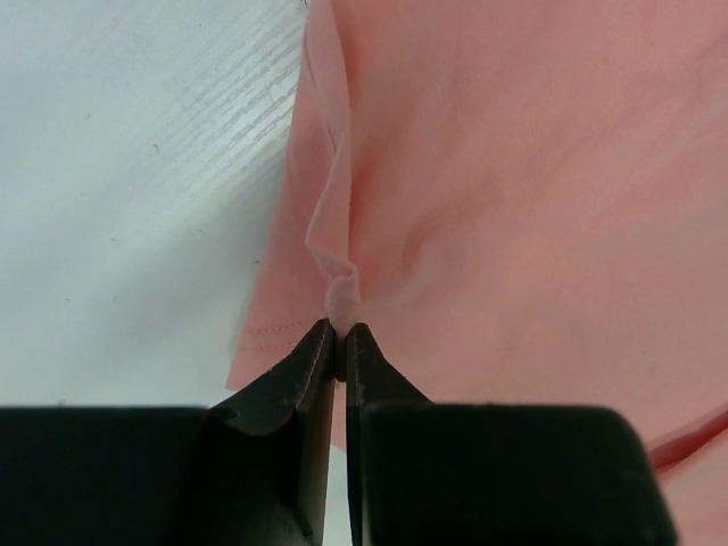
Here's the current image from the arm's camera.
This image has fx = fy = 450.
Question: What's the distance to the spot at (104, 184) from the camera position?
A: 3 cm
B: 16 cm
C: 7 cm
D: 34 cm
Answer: B

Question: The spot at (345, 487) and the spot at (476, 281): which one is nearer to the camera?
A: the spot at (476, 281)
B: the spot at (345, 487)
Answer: A

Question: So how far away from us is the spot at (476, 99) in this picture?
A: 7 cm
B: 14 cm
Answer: B

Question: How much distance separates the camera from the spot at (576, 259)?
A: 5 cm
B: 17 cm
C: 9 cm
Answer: B

